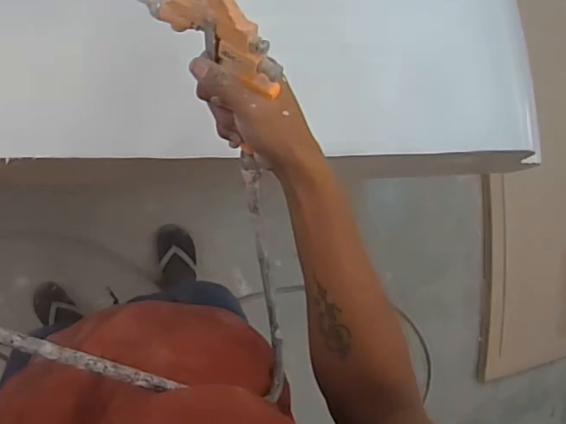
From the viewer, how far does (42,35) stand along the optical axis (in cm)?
57.7

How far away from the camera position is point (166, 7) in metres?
0.42

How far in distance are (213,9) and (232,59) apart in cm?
4.5

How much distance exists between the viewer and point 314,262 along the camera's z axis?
0.48 metres

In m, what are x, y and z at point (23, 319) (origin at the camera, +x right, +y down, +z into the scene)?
(-0.692, 0.319, 1.333)

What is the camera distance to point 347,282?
1.547 feet

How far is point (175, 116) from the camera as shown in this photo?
2.211 ft

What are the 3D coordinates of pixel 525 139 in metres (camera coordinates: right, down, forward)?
(0.448, -0.104, 0.883)

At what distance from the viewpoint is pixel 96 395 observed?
406 mm

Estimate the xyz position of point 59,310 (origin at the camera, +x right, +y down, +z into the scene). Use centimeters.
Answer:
(-57.7, 27.8, 132.2)

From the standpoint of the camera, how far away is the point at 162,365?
19.98 inches

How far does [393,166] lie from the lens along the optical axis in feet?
2.79

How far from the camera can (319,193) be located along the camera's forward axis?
0.46 metres
